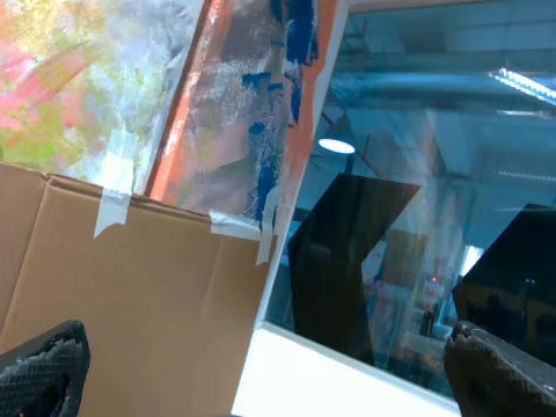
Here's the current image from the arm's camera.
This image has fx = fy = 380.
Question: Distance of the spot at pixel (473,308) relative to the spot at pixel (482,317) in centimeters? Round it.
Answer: 2 cm

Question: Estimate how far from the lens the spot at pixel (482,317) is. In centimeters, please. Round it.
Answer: 76 cm

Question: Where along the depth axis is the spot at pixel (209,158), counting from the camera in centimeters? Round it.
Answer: 70 cm

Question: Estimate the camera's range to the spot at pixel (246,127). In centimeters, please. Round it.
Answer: 78 cm

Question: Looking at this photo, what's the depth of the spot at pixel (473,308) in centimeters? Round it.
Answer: 77 cm

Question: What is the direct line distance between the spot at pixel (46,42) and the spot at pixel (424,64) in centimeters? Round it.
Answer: 77 cm

